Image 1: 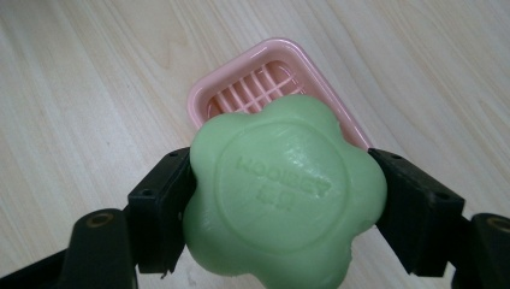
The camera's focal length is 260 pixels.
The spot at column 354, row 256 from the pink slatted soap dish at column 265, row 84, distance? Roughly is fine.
13 centimetres
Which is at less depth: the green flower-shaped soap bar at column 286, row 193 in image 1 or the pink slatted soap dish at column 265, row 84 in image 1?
The green flower-shaped soap bar
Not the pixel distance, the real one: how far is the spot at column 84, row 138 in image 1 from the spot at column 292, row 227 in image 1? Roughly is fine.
19 centimetres
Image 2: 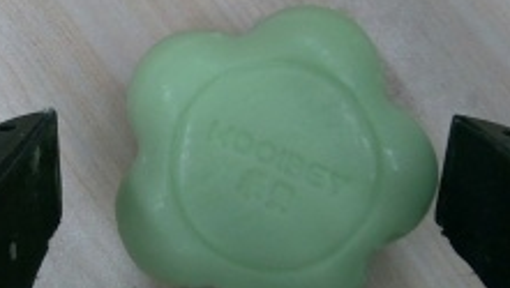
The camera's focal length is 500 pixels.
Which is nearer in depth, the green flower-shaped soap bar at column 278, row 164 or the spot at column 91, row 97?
The green flower-shaped soap bar at column 278, row 164
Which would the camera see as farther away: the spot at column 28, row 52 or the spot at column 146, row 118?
The spot at column 28, row 52
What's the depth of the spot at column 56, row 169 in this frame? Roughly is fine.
9 centimetres
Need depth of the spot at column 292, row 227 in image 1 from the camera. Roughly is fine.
7 centimetres
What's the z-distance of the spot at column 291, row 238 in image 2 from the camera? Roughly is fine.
10 centimetres
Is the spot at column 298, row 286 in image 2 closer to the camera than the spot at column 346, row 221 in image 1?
No
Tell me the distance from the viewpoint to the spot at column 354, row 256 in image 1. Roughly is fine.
18 centimetres
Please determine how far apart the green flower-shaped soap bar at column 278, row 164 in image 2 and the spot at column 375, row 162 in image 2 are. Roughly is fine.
2 centimetres
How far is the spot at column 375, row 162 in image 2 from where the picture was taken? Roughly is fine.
10 centimetres
